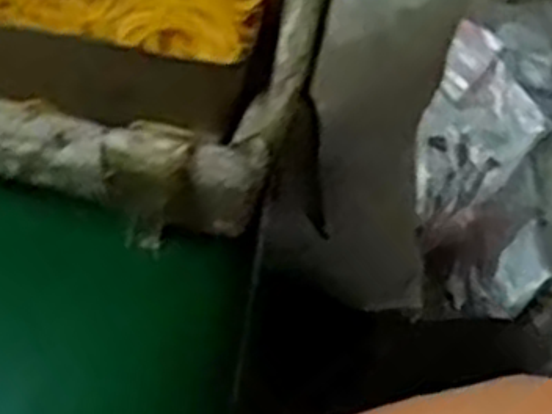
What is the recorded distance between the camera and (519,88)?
1388 mm

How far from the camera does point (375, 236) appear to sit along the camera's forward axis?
1201 mm

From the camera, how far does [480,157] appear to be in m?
1.322

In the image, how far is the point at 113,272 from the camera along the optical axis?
46.8cm

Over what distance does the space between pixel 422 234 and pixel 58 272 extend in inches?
32.83

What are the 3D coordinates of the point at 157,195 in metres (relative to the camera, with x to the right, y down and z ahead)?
(-0.051, -0.005, 0.449)

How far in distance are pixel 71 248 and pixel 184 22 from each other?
4.48 inches

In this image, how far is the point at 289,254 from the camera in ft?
3.857

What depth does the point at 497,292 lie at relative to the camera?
4.010ft

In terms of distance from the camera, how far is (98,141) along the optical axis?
0.444m

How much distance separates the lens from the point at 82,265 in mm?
464

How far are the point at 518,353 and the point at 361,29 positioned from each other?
1.461ft

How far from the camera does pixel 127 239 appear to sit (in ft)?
1.553

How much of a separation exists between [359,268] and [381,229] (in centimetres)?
5.1

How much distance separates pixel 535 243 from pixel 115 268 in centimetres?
86.5

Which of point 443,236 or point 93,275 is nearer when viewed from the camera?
point 93,275

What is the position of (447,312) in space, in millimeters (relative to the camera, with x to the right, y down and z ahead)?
(188, 120, 1218)

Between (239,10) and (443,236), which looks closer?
(239,10)

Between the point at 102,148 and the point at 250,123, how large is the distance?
6.5 centimetres

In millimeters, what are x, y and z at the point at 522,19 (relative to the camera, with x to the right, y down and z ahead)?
(318, -246, 1463)
